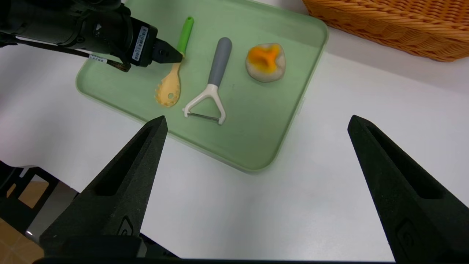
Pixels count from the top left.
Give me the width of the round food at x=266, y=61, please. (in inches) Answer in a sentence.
The round food at x=266, y=61 is roughly 2.3 in across.

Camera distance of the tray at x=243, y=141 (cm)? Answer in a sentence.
Along the camera's viewing axis, the tray at x=243, y=141 is 35.3 cm out.

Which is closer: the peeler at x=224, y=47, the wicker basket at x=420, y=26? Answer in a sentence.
When the peeler at x=224, y=47 and the wicker basket at x=420, y=26 are compared by distance to the camera, the closer is the wicker basket.

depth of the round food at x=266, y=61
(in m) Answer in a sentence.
The camera is separated from the round food at x=266, y=61 by 0.336 m.

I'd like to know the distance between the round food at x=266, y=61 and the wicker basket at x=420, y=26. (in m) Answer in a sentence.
The wicker basket at x=420, y=26 lies at a distance from the round food at x=266, y=61 of about 0.184 m.

